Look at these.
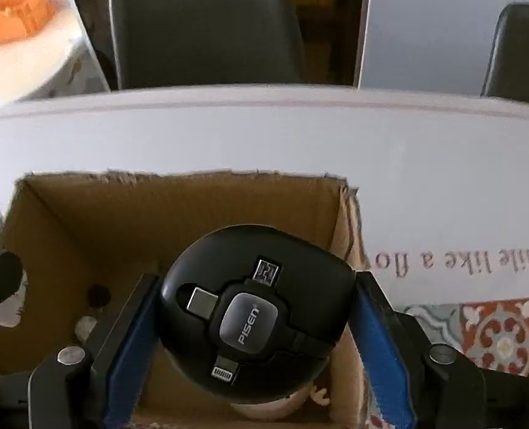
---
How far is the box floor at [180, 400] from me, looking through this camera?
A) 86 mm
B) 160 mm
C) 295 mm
C)
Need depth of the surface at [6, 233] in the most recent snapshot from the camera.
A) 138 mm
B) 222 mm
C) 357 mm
B)
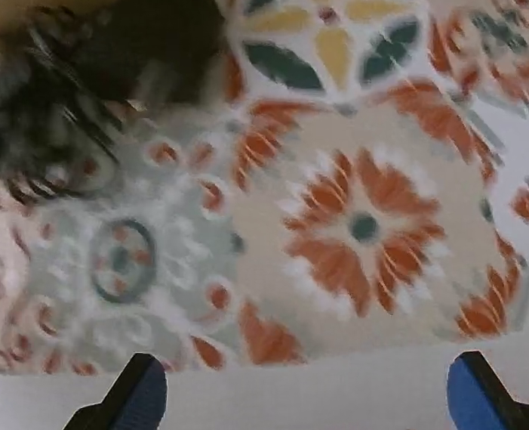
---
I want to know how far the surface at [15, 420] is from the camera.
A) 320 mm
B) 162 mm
B)
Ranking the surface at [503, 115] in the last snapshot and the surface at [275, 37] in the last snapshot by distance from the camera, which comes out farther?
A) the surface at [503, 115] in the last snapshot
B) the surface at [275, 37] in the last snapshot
B)
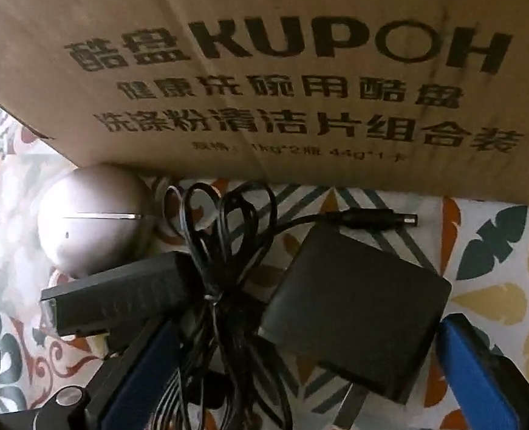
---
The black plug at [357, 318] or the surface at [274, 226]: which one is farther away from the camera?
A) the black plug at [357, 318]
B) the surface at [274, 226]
B)
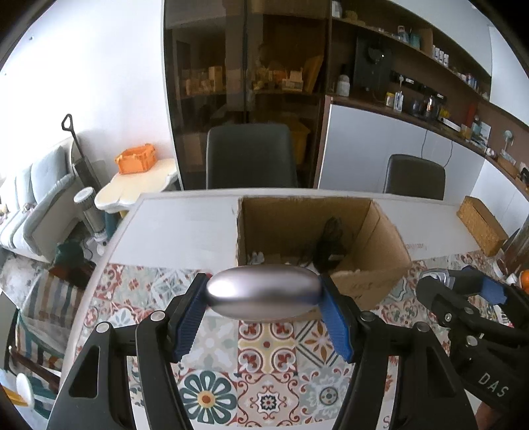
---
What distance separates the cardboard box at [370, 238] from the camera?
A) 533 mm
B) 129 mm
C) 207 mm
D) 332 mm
D)
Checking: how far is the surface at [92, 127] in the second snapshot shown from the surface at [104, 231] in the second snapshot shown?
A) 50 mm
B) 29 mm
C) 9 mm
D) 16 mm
A)
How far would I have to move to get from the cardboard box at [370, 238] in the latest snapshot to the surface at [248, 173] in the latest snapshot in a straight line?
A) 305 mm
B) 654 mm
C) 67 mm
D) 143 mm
B)
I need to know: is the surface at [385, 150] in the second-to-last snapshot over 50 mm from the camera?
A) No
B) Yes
B)
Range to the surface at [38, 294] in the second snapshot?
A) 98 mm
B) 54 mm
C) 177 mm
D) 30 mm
C)
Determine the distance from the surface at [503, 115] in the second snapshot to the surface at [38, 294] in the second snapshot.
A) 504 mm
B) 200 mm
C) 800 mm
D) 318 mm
B)
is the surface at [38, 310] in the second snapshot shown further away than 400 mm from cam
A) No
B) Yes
A)
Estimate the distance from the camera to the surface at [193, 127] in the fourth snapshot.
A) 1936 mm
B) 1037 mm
B)
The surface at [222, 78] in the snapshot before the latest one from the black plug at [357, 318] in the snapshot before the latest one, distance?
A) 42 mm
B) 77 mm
B)
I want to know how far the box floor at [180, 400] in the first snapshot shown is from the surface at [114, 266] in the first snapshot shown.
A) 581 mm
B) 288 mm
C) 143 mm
C)
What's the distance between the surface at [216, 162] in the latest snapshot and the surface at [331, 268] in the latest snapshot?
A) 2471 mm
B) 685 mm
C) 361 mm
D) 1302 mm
B)
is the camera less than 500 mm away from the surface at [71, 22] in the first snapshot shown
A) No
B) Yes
A)
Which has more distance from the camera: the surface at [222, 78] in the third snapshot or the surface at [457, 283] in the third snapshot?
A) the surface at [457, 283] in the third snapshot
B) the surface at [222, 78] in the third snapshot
A)
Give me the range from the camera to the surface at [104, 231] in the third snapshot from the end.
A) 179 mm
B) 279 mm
A)
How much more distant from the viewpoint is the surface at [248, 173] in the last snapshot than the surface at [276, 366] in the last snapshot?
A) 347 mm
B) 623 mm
B)
